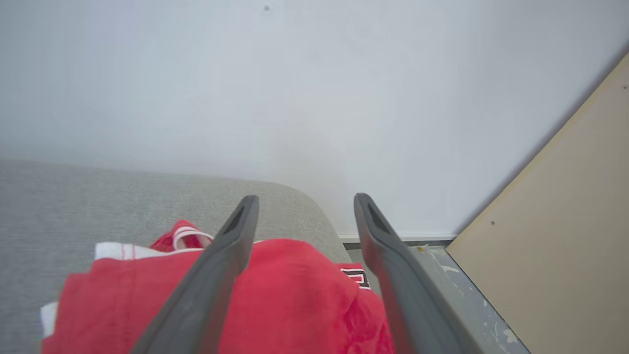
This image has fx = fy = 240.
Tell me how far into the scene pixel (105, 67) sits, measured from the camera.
Around 31.8 centimeters.
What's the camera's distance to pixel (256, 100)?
Looks like 40.9 centimeters.
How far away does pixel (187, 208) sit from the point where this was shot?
I'd say 26.2 centimeters.
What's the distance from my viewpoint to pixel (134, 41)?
31.2 centimeters from the camera.
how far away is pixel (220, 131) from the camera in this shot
The depth is 42.0 centimeters.
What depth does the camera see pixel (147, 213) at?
Looks like 23.1 centimeters.
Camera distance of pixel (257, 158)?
It's about 47.3 centimeters away.
